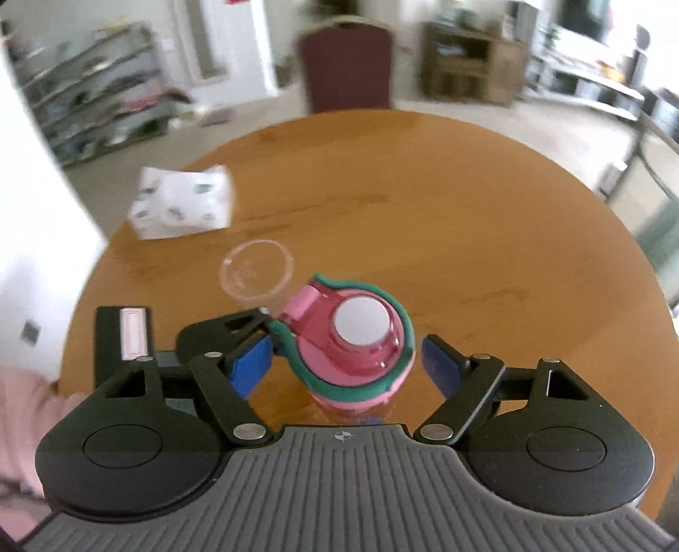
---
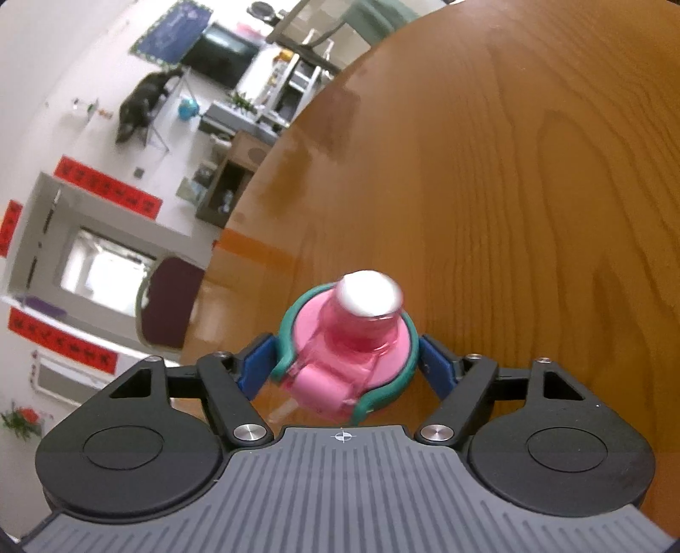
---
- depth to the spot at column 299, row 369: 11 cm
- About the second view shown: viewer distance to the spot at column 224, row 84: 337 cm
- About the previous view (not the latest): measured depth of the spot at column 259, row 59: 202 cm
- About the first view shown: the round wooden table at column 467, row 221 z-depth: 42 cm
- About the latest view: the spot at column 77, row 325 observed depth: 207 cm
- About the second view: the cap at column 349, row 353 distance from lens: 11 cm
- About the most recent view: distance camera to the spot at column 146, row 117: 249 cm
